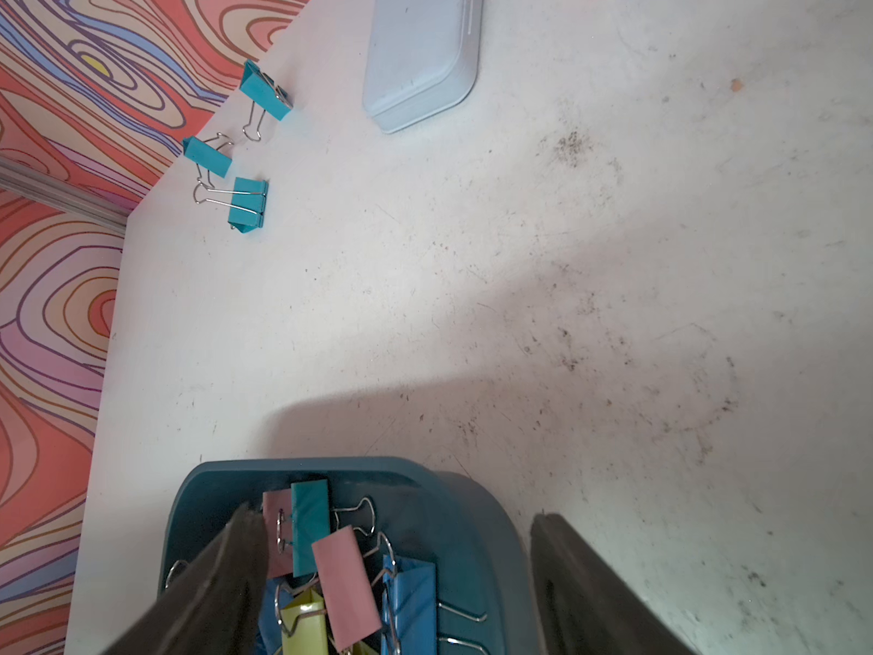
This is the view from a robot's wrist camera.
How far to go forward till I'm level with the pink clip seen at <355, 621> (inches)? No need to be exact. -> Around 2 in.
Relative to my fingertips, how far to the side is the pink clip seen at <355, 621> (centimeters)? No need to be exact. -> 3 cm to the left.
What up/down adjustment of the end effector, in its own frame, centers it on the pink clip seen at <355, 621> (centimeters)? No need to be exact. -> 14 cm down.
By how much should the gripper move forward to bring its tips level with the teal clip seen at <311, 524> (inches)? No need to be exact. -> Around 4 in.
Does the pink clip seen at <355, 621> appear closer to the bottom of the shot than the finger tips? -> Yes.
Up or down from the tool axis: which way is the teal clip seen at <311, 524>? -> Down.
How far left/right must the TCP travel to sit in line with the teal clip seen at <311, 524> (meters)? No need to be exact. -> 0.06 m to the left.
